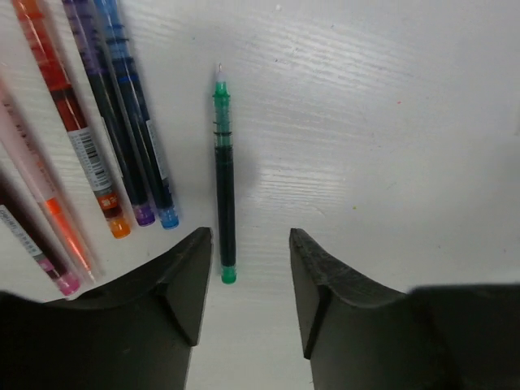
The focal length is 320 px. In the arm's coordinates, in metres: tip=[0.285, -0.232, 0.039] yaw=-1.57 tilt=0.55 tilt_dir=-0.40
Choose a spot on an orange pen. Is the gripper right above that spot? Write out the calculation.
Orange pen: pixel (31, 18)
Where the gripper would land: (238, 207)
Gap right in the image ≈ -0.079 m
Gap up in the image ≈ 0.091 m
Image right, in the arm's axes = (cos(yaw), sin(yaw)) = (cos(-1.57), sin(-1.57)) = (0.001, -1.000)
Image up, in the arm's axes = (-sin(yaw), cos(yaw)) = (1.000, 0.001)
Move = gap right × image right + gap up × image up = -0.079 × (0.001, -1.000) + 0.091 × (1.000, 0.001) = (0.091, 0.079) m
Target = tip + move = (0.285, -0.232) + (0.091, 0.079) = (0.376, -0.153) m
Distance to move = √(0.091² + 0.079²) = 0.121 m
Lined up (within 0.02 m)? 0.121 ≥ 0.02, so no
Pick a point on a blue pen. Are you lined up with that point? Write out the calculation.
Blue pen: pixel (123, 69)
Where the gripper would land: (238, 207)
Gap right in the image ≈ -0.048 m
Gap up in the image ≈ 0.073 m
Image right, in the arm's axes = (cos(yaw), sin(yaw)) = (cos(-1.57), sin(-1.57)) = (0.001, -1.000)
Image up, in the arm's axes = (-sin(yaw), cos(yaw)) = (1.000, 0.001)
Move = gap right × image right + gap up × image up = -0.048 × (0.001, -1.000) + 0.073 × (1.000, 0.001) = (0.073, 0.048) m
Target = tip + move = (0.285, -0.232) + (0.073, 0.048) = (0.358, -0.184) m
Distance to move = √(0.073² + 0.048²) = 0.087 m
Lined up (within 0.02 m)? 0.087 ≥ 0.02, so no
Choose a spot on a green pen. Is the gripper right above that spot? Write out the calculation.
Green pen: pixel (221, 97)
Where the gripper would land: (238, 207)
Gap right in the image ≈ -0.006 m
Gap up in the image ≈ 0.059 m
Image right, in the arm's axes = (cos(yaw), sin(yaw)) = (cos(-1.57), sin(-1.57)) = (0.001, -1.000)
Image up, in the arm's axes = (-sin(yaw), cos(yaw)) = (1.000, 0.001)
Move = gap right × image right + gap up × image up = -0.006 × (0.001, -1.000) + 0.059 × (1.000, 0.001) = (0.059, 0.006) m
Target = tip + move = (0.285, -0.232) + (0.059, 0.006) = (0.344, -0.226) m
Distance to move = √(0.059² + 0.006²) = 0.059 m
Lined up (within 0.02 m)? 0.059 ≥ 0.02, so no
